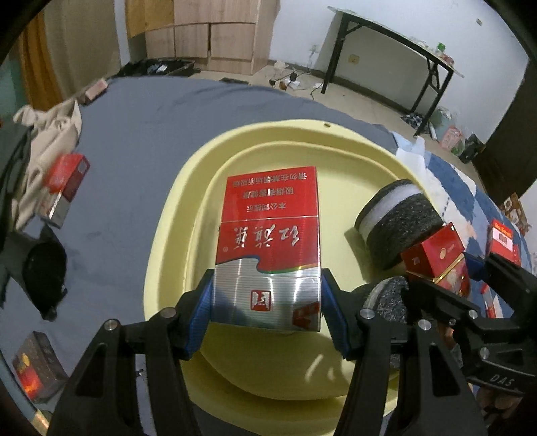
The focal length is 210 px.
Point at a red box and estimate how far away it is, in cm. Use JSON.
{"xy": [267, 270], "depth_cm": 9.9}
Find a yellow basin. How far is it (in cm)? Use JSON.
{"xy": [267, 382], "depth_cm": 11.3}
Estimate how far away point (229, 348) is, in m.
0.122
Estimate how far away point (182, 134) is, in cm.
21.5
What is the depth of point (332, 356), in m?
0.128
